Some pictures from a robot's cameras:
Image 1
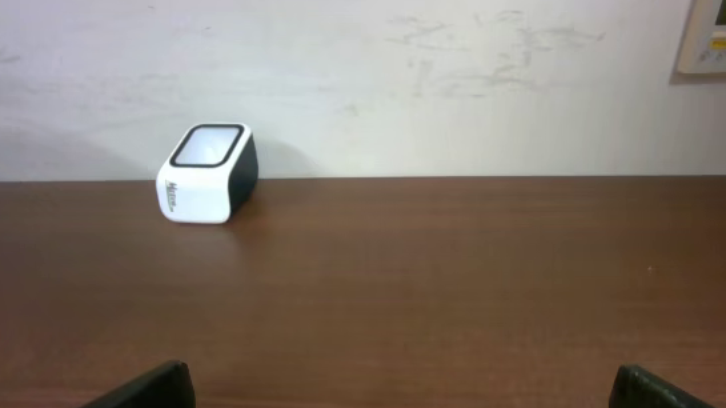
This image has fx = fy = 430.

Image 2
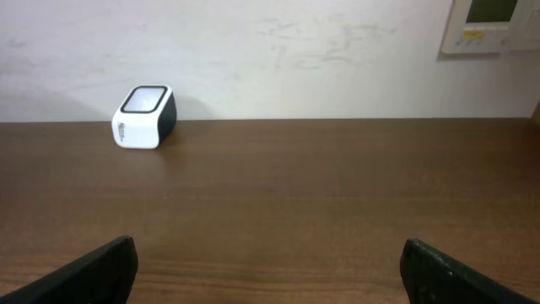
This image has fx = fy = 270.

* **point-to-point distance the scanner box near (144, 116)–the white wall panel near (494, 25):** 69.4 cm
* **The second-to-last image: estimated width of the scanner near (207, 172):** 11.9 cm
